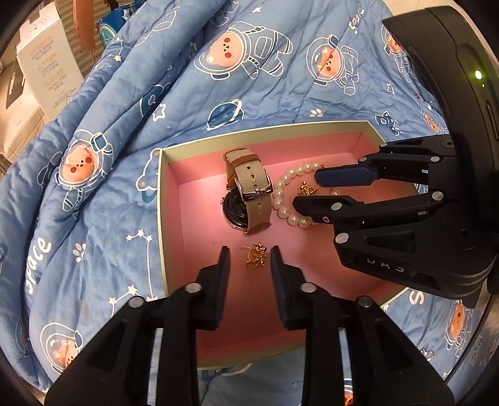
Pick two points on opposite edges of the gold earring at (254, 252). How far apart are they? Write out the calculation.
Physical size ≈ 1.6 cm
Opposite edges: (253, 244), (257, 265)
Apparent size = √((257 - 253)² + (265 - 244)²) = 21 px
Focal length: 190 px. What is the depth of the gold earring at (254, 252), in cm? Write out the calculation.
Distance = focal length · physical size / apparent size = 190 · 1.6 / 21 = 14.5 cm
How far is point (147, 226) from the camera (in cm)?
14.8
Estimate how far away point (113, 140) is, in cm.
15.2
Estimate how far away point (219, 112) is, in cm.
21.0
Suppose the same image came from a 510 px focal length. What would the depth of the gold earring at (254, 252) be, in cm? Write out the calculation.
Distance = focal length · physical size / apparent size = 510 · 1.6 / 21 = 38.9 cm
